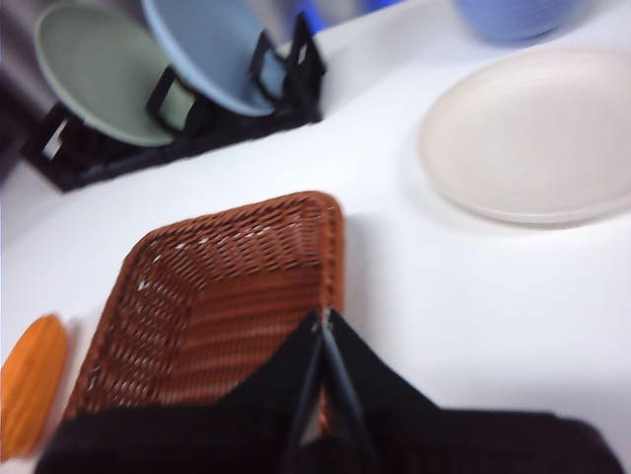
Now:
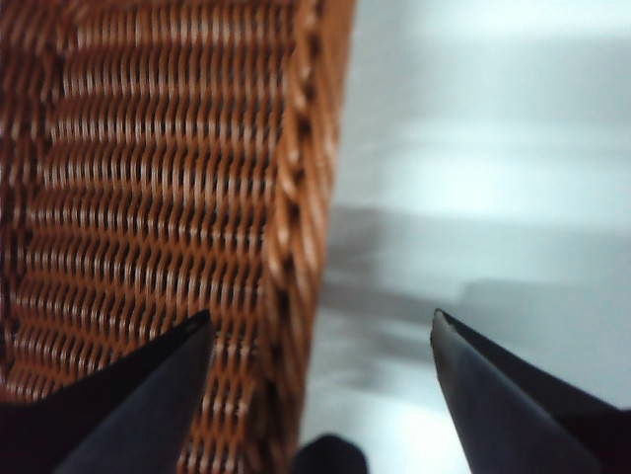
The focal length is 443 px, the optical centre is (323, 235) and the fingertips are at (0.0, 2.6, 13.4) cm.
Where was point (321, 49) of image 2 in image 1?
[334, 291]
